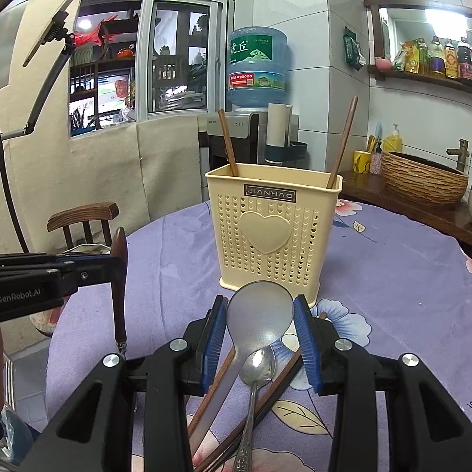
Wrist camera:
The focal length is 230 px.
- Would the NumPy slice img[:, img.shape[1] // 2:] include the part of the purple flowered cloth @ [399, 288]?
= yes
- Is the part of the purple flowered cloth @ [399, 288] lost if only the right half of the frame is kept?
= no
